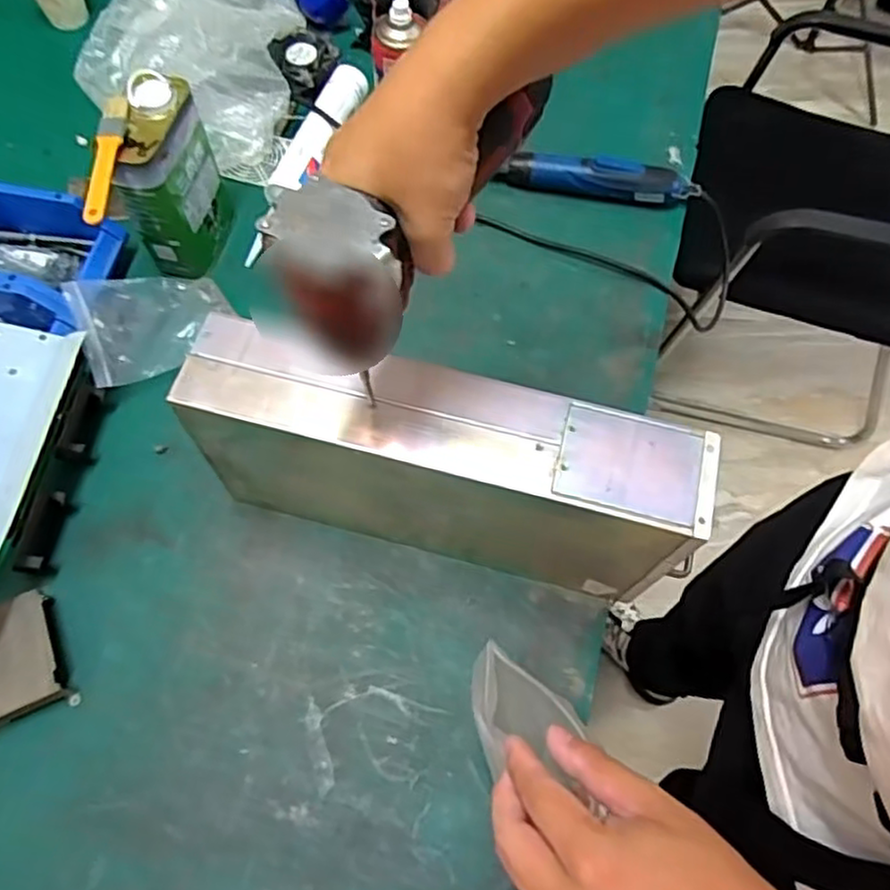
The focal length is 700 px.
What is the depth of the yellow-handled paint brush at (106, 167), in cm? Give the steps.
Edge pixels: (120, 95), (89, 224)
True span parallel to the image plane: about 12.1 cm
Apparent span = sqrt((120 - 89)^2 + (224 - 95)^2) = 133 px
Distance = focal length * true span / apparent span = 700 * 12.1 / 133 = 63.7 cm
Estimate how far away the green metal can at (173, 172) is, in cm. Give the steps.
Edge pixels: (129, 78), (201, 277)
True span parallel to the image plane: about 22.5 cm
Apparent span = sqrt((201 - 129)^2 + (277 - 78)^2) = 212 px
Distance = focal length * true span / apparent span = 700 * 22.5 / 212 = 74.3 cm
